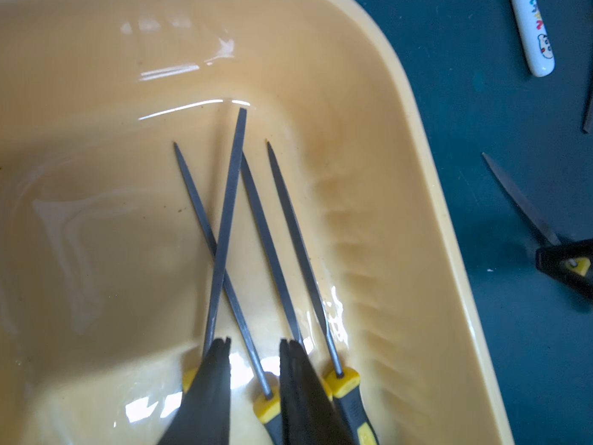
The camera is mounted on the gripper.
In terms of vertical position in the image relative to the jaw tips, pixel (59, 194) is further up.
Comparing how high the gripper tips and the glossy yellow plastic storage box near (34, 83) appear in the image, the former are lower.
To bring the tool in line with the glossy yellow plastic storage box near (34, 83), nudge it left.
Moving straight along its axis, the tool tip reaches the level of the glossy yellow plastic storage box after 1.4 inches.
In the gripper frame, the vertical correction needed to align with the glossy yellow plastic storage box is 3.0 inches up.
